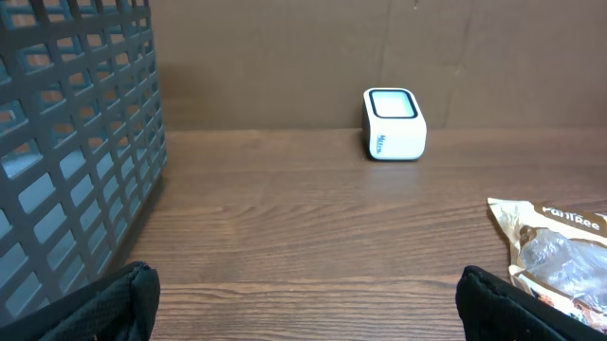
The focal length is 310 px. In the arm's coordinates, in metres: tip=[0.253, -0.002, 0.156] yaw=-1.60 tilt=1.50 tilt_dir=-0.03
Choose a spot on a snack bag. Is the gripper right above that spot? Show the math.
Snack bag: at (560, 247)
Where the gripper would land: below the image
Offset right in the image ~ 0.236 m
Offset up in the image ~ 0.143 m
Image right, in the arm's axes = (cos(yaw), sin(yaw)) = (cos(-1.60), sin(-1.60)) = (-0.029, -1.000)
Image up, in the arm's axes = (-sin(yaw), cos(yaw)) = (1.000, -0.029)
Move = offset right * image right + offset up * image up = 0.236 * (-0.029, -1.000) + 0.143 * (1.000, -0.029) = (0.136, -0.240) m
Goal = tip + move = (0.253, -0.002) + (0.136, -0.240) = (0.389, -0.242) m
Distance to move = sqrt(0.136**2 + (-0.240)**2) = 0.276 m
Lined up (within 0.02 m)? 0.276 >= 0.02, so no
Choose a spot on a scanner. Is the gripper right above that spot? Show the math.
Scanner: at (395, 123)
Where the gripper would land: below the image
Offset right in the image ~ 0.144 m
Offset up in the image ~ 0.391 m
Image right, in the arm's axes = (cos(yaw), sin(yaw)) = (cos(-1.60), sin(-1.60)) = (-0.029, -1.000)
Image up, in the arm's axes = (-sin(yaw), cos(yaw)) = (1.000, -0.029)
Move = offset right * image right + offset up * image up = 0.144 * (-0.029, -1.000) + 0.391 * (1.000, -0.029) = (0.387, -0.155) m
Goal = tip + move = (0.253, -0.002) + (0.387, -0.155) = (0.640, -0.157) m
Distance to move = sqrt(0.387**2 + (-0.155)**2) = 0.417 m
Lined up (within 0.02 m)? 0.417 >= 0.02, so no
